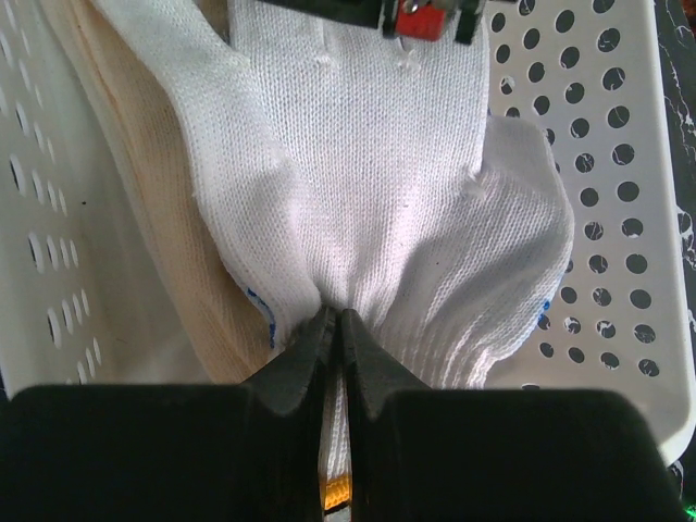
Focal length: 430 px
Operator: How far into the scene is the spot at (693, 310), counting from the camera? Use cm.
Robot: Around 33.6cm
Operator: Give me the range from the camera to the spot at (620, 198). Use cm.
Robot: Around 17.4cm
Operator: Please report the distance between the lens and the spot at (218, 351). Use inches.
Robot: Around 5.2in
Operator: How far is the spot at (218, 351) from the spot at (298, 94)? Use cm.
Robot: Around 8.3cm
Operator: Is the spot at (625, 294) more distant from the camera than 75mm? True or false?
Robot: True
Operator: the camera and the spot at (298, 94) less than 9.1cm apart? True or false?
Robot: False
